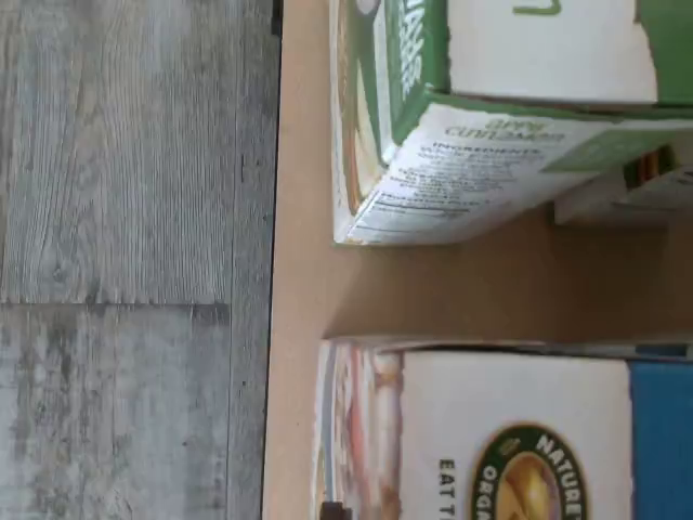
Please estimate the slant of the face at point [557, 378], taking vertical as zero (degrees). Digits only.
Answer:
88
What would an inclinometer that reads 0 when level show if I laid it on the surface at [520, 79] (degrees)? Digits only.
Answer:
4
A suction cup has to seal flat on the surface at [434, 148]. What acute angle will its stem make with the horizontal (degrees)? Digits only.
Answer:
1
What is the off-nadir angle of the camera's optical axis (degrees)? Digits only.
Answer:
7
